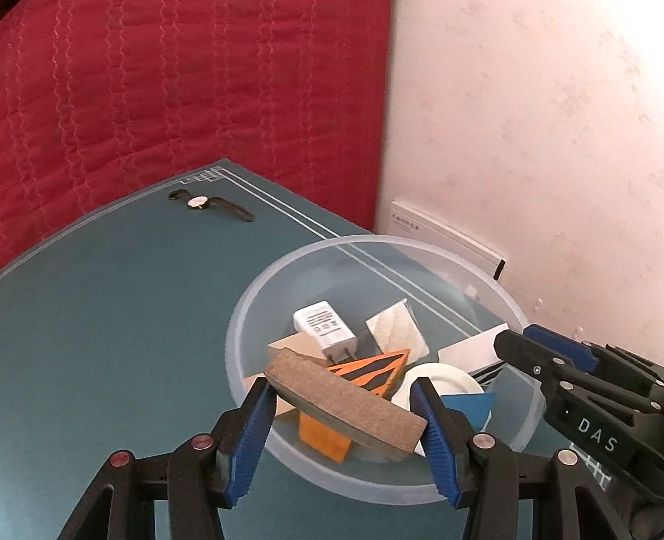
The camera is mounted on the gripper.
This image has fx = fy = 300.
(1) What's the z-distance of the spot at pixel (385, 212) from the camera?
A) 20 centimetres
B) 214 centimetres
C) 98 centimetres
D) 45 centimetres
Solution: C)
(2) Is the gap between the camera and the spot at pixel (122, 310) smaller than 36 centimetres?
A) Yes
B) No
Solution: A)
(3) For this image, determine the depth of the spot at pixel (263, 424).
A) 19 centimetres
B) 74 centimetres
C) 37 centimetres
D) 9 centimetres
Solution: D)
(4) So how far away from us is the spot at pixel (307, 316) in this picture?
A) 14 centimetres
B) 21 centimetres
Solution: B)
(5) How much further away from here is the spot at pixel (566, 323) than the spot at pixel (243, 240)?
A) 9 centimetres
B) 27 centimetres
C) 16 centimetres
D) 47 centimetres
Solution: B)
